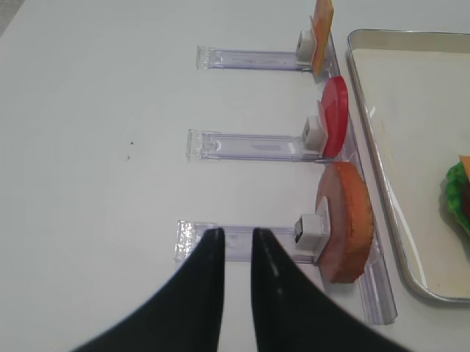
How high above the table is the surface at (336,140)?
52 mm.
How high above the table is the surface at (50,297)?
0 mm.
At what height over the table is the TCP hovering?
200 mm.
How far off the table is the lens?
315 mm.
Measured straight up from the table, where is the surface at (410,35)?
17 mm.
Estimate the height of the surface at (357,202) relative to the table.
97 mm.
